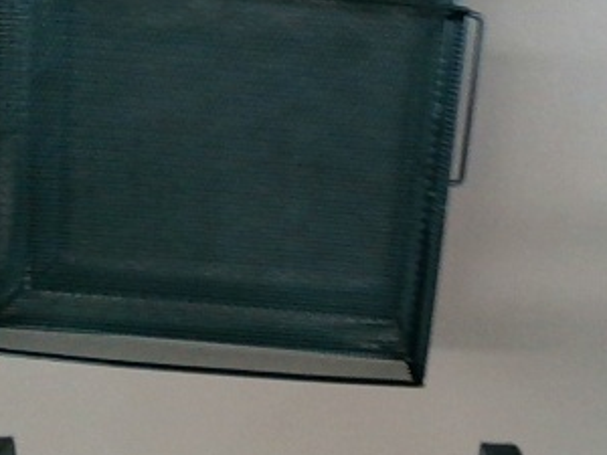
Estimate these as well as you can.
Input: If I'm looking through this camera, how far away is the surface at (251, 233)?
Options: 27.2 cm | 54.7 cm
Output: 54.7 cm
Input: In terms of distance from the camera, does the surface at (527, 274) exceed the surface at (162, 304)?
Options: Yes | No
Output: Yes
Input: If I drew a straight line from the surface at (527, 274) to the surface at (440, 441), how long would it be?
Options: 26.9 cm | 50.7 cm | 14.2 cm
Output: 14.2 cm
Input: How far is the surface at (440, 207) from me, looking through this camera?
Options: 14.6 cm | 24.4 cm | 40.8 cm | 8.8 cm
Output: 40.8 cm
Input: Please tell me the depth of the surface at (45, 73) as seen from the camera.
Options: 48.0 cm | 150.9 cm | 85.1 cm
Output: 48.0 cm
